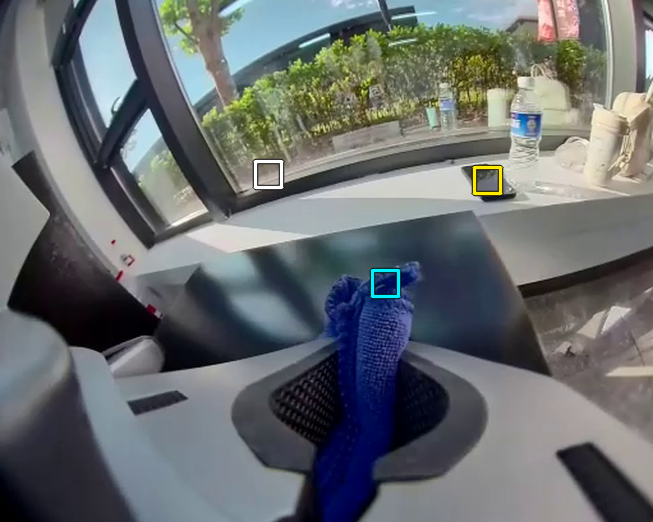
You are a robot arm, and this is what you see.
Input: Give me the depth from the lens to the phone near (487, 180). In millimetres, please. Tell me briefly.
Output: Depth: 317 millimeters.
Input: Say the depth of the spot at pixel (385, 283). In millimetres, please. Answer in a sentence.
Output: The depth is 82 millimeters.
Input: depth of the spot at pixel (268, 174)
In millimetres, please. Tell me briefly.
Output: About 748 millimeters from the camera.
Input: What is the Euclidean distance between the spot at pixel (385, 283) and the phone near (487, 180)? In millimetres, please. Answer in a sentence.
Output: I'd say 448 millimeters.
